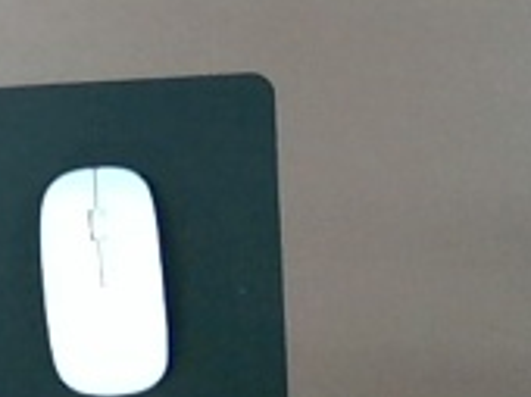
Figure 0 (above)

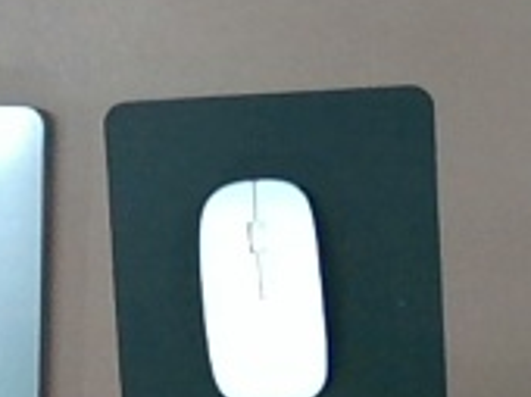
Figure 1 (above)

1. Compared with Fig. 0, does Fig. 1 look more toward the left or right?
Left.
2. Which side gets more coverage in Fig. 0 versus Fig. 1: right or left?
Right.
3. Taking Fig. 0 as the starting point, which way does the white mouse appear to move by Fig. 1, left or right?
Right.
